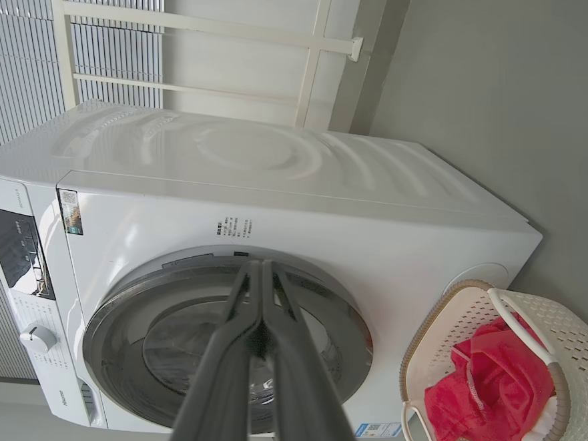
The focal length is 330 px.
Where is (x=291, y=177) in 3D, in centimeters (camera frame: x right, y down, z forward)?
(-0.5, -6.3, 50.0)

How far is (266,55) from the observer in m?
1.07

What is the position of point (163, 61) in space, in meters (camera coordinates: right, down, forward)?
(-0.431, -0.525, 1.035)

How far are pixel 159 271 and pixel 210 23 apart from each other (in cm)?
88.0

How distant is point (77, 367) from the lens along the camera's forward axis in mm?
520

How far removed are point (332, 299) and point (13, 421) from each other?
233.9 centimetres

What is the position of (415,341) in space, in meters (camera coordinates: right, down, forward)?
(0.196, 0.200, 0.574)

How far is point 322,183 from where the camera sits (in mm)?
500

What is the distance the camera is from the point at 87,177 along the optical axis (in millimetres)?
388

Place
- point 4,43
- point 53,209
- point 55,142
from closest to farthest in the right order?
point 53,209 → point 55,142 → point 4,43

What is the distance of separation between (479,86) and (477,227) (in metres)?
0.34

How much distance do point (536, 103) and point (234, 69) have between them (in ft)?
2.79

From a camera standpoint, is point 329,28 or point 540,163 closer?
point 540,163

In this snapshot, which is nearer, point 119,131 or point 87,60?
point 119,131

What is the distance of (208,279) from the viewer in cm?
40.9

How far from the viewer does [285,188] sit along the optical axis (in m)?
0.46

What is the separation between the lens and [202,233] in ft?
1.35

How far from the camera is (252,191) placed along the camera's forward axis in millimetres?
438

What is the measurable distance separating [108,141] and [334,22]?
905mm

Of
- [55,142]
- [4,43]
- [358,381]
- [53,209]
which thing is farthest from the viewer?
[4,43]

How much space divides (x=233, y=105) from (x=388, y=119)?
51.6cm

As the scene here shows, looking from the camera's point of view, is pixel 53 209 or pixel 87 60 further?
pixel 87 60

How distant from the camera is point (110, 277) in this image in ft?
1.41
